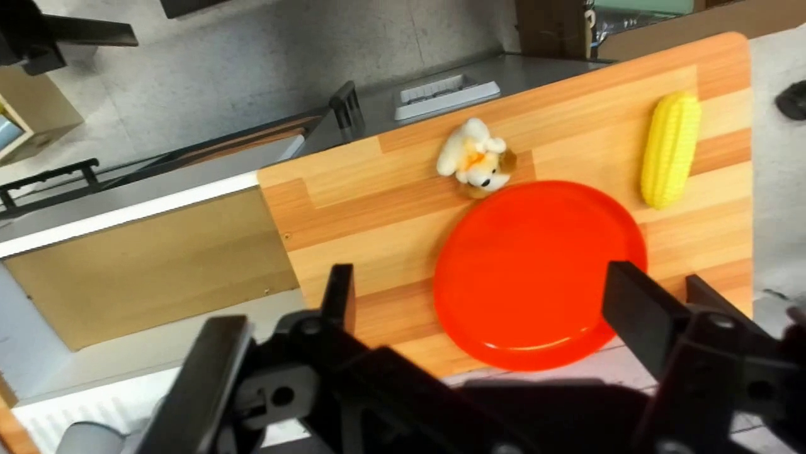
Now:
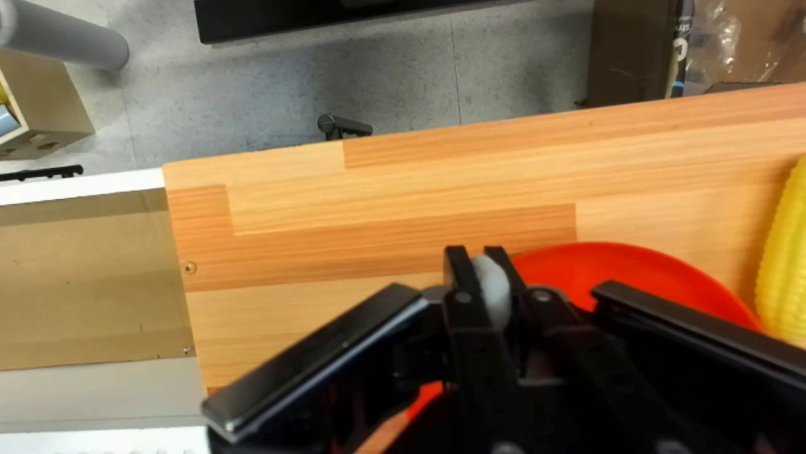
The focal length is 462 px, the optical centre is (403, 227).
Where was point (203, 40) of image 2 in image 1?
[169, 16]
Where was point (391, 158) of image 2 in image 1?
[411, 141]
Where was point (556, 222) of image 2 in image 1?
[521, 163]
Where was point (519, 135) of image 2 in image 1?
[491, 113]
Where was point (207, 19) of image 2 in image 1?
out of view
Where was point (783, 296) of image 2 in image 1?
[654, 186]
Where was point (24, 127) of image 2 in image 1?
[28, 132]
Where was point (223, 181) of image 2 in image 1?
[300, 176]
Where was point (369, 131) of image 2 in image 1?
[353, 88]
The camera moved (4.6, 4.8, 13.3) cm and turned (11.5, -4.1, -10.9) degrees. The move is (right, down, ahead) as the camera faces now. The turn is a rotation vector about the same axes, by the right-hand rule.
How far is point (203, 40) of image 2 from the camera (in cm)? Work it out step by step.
Same point in image 1: (169, 16)
Lens distortion: small
With the camera's turn undone = (169, 16) rotated by (-11.5, 4.1, 10.9) degrees = (255, 91)
Parallax in x = 255 - 203 = 52 px
Pixels from centre = 255 - 403 = -148 px
Depth = (focal length * move right - pixels from centre * move ahead) / parallax = (462 * 4.6 - (-148) * 13.3) / 52 = (2125.2 - (-1968.4)) / 52 = 4093.6 / 52 = 78.7 cm
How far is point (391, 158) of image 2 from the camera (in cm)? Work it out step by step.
Same point in image 1: (411, 141)
Lens distortion: small
With the camera's turn undone = (411, 141) rotated by (-11.5, 4.1, 10.9) degrees = (451, 240)
Parallax in y = 240 - 158 = 82 px
Pixels from centre = 240 - 227 = 13 px
Depth = (focal length * move down - pixels from centre * move ahead) / parallax = (462 * 4.8 - 13 * 13.3) / 82 = (2217.6 - 172.9) / 82 = 2044.7 / 82 = 24.9 cm
